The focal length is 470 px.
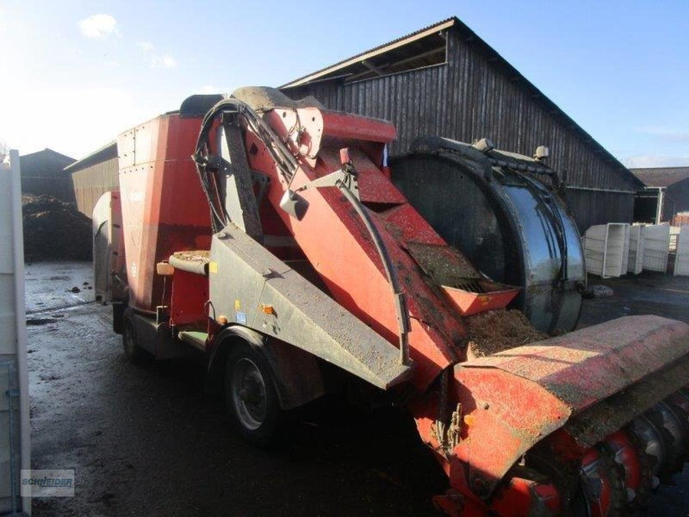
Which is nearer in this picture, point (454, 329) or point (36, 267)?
point (454, 329)

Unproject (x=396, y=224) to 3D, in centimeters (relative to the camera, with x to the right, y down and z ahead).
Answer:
(39, -25, 354)

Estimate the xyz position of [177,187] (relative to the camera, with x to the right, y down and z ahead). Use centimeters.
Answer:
(-173, -74, 488)

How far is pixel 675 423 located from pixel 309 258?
2.75 metres

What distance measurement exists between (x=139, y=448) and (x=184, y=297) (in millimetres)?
1462

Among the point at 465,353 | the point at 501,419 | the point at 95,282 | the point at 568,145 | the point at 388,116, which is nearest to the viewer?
the point at 501,419

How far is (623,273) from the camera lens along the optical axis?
52.6 ft

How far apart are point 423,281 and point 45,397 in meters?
4.27

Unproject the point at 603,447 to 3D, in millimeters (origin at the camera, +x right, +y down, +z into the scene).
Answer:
(1394, 1014, 2531)

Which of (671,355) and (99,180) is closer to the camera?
(671,355)

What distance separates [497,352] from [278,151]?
2.21 metres

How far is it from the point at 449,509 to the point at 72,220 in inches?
902

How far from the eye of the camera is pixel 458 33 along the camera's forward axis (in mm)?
11461

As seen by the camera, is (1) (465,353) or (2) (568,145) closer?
(1) (465,353)

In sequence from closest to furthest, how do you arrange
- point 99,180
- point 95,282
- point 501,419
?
point 501,419
point 95,282
point 99,180

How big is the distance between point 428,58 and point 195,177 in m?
10.2

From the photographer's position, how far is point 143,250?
5.17 meters

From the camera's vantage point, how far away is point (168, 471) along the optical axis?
11.5ft

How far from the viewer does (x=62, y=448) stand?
3.85 m

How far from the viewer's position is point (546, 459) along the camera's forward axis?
7.39 ft

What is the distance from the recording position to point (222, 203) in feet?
14.0

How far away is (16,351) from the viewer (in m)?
2.41

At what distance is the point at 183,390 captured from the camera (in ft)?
16.7
